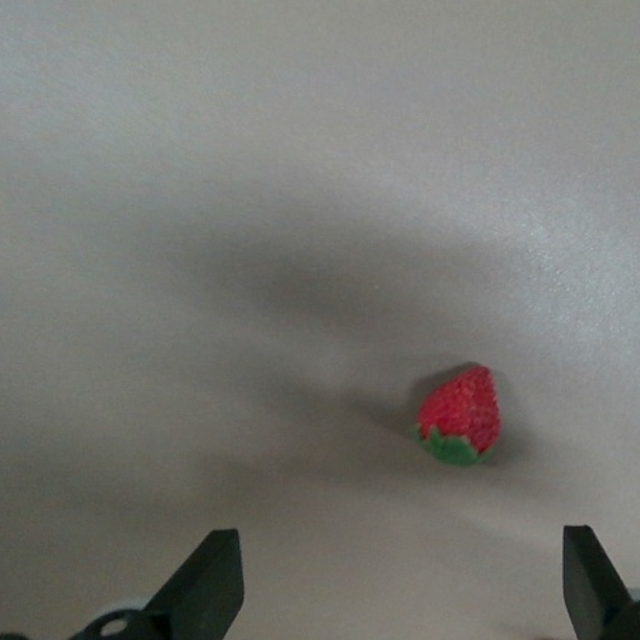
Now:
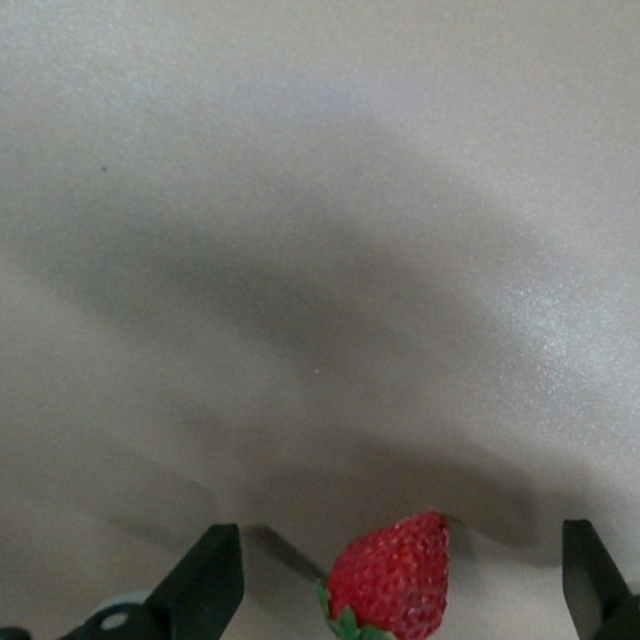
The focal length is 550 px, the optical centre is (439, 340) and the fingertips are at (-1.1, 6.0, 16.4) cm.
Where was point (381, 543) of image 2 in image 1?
[447, 386]
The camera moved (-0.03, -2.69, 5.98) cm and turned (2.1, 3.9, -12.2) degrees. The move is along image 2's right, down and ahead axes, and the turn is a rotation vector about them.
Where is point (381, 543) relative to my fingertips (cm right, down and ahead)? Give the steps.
Match in image 1: (447, 386)
Lens distortion: small
Without the rotation = (447, 386) rotated by (-2.1, -3.9, 12.2) degrees = (398, 403)
Disparity in y = 403 − 543 = -140 px
Pixels from centre = 403 − 340 = 63 px
Depth = (focal length × move down − pixels from centre × move ahead) / disparity = (550 × (-2.69) − 63 × 5.98) / (-140) = (-1479.5 − 376.74) / (-140) = -1856.24 / (-140) = 13.3 cm
Right of the camera = (x − centre x) × depth / focal length = (381 − 439) × 13.3 / 550 = -1.4 cm
Down from the camera = (y − centre y) × depth / focal length = (543 − 340) × 13.3 / 550 = 4.9 cm
Offset = (right, down, depth) − fingertips = (-1.4, 4.9, 13.3) − (-1.1, 6.0, 16.4) = (-0.3, -1.1, -3.1) cm
Would closing now pinch that exact spot? maybe
